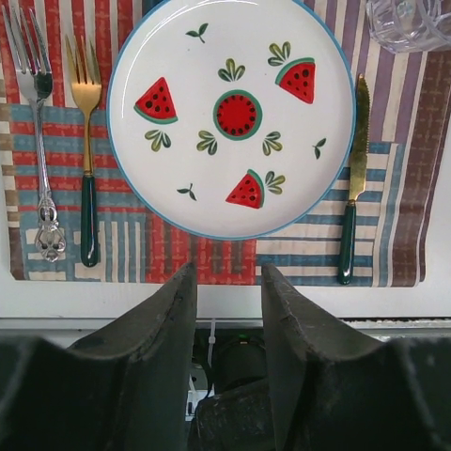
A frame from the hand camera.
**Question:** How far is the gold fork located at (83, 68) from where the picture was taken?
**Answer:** approximately 29.8 cm

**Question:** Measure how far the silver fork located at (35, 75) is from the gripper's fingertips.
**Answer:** approximately 25.4 cm

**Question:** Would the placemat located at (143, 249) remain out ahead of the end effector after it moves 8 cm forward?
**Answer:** yes

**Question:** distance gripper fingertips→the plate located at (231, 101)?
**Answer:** approximately 20.5 cm

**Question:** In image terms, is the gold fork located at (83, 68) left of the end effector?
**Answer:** yes

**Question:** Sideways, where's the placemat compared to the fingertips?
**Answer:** left: 8.2 cm

